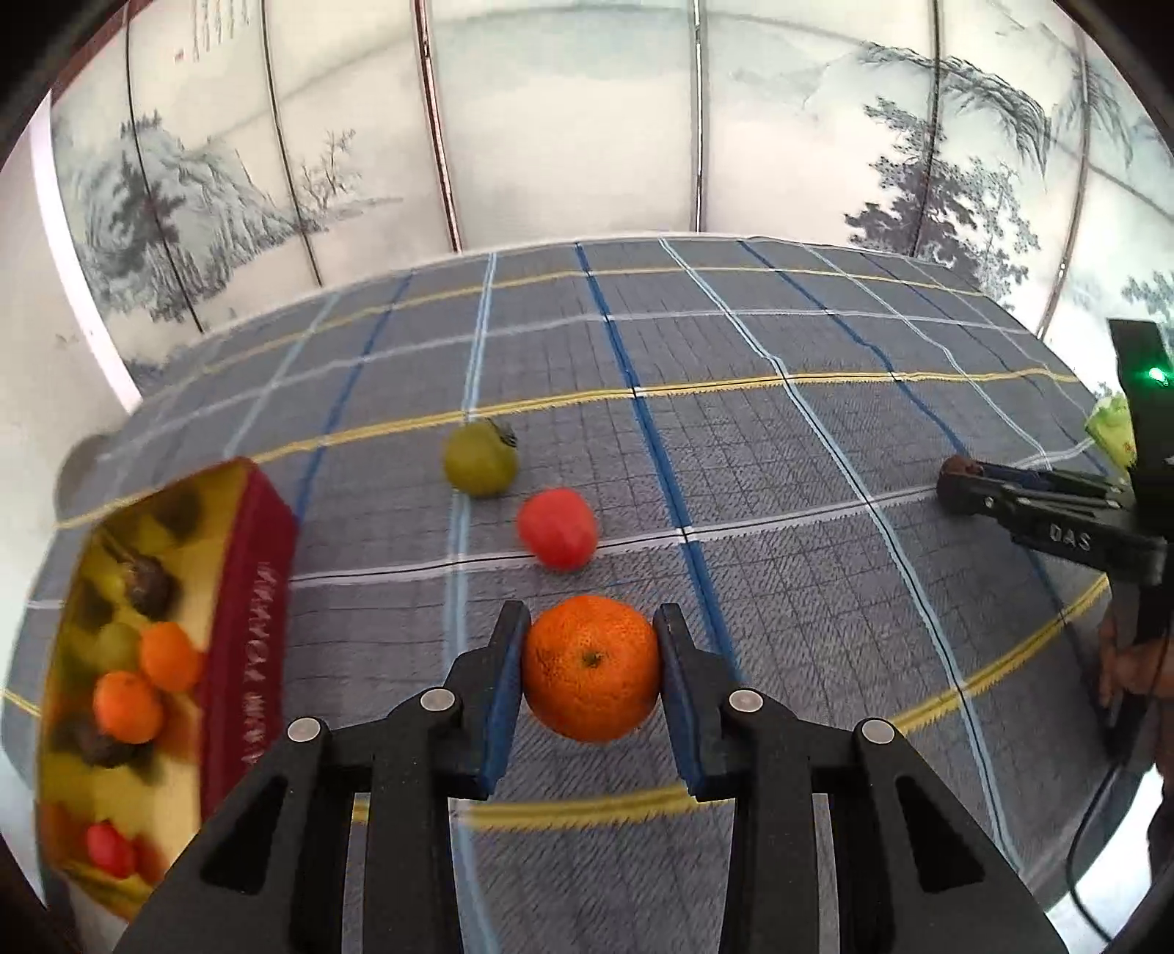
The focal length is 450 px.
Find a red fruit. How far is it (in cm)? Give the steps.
Location: (556, 528)
Opposite edges: (536, 493), (583, 567)
Apparent span = √((583 - 536)² + (567 - 493)²) = 88 px
Real span ≈ 3.6 cm
Distance from the camera = focal length × real span / apparent span = 450 × 3.6 / 88 = 18.4 cm
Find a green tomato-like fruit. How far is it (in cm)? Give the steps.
Location: (479, 459)
Opposite edges: (476, 419), (484, 497)
Apparent span = √((484 - 476)² + (497 - 419)²) = 78 px
Real span ≈ 3.8 cm
Distance from the camera = focal length × real span / apparent span = 450 × 3.8 / 78 = 21.9 cm
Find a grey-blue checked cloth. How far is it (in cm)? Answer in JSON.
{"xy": [771, 477], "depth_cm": 22.0}
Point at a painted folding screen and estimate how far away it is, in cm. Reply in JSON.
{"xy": [573, 117], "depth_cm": 61.4}
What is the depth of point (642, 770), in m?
0.134
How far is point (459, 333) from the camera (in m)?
0.347
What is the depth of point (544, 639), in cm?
10.3
